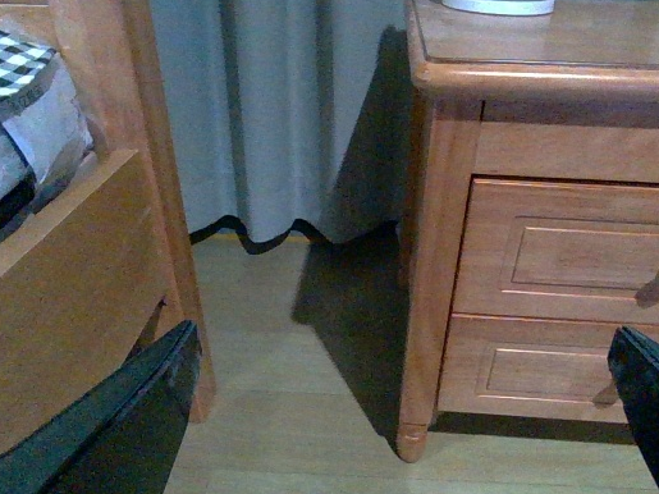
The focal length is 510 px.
Say which is nearer to the lens: pixel (239,456) or pixel (39,209). -> Pixel (39,209)
Is pixel (310,91) less than 0.4 m from the camera? Write 1 for yes and 0 for no. -> 0
Estimate how far pixel (39,209) lies from pixel (136,271) in the physical scene. -> 0.113 m
What's the range from the camera to pixel (309,85)? -> 0.864 m
how far is pixel (609,165) from pixel (370,159) in real life -> 0.543 m
How far is pixel (310,91) away from pixel (239,456)? -> 0.577 m
Pixel (370,159) — depth? -> 0.901 m
depth of pixel (136,271) -> 0.478 m
